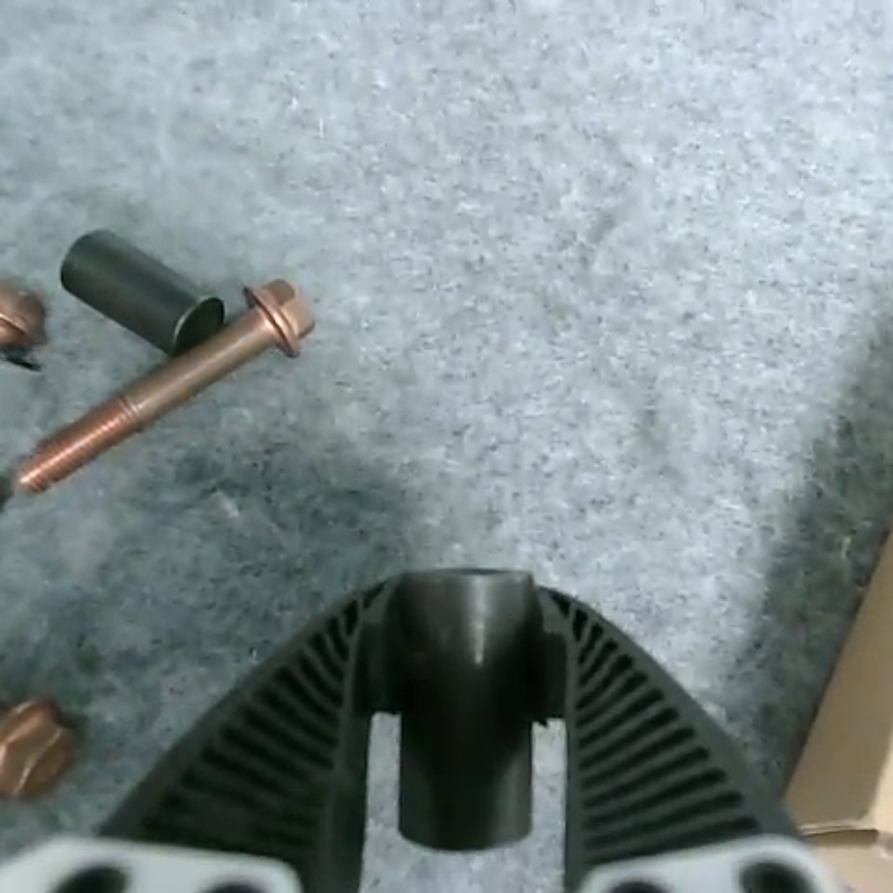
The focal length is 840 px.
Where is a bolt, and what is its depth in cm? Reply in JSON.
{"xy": [278, 320], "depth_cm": 19.5}
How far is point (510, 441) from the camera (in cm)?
20.6
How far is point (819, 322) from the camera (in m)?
0.239
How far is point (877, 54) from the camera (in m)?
0.299
